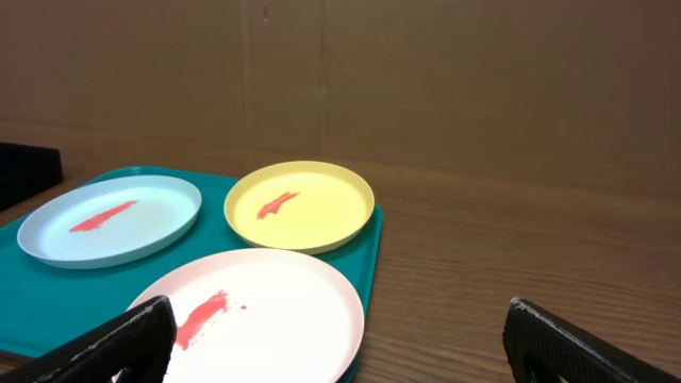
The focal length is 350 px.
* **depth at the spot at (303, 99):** 61.1 centimetres.
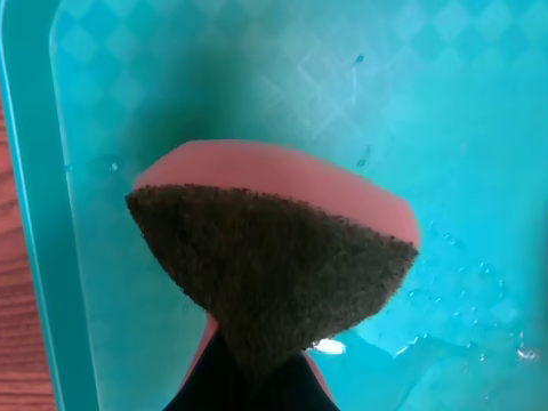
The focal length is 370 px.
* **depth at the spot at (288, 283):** 6.7 centimetres.
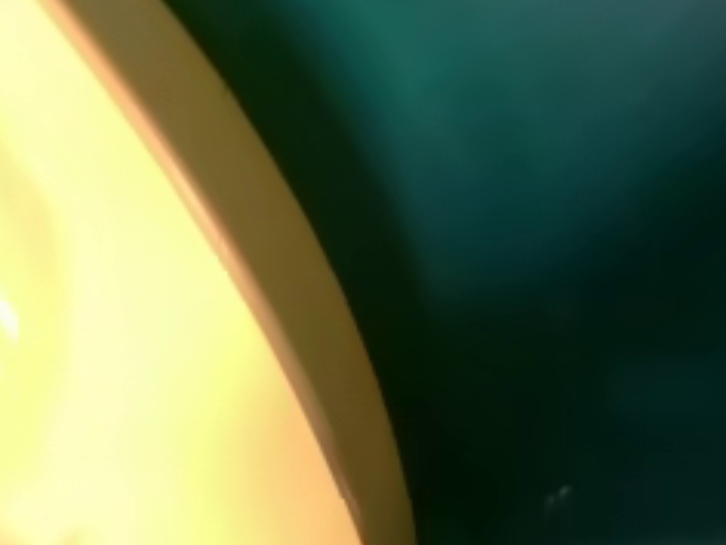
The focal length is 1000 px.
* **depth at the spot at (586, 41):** 7.8 centimetres.
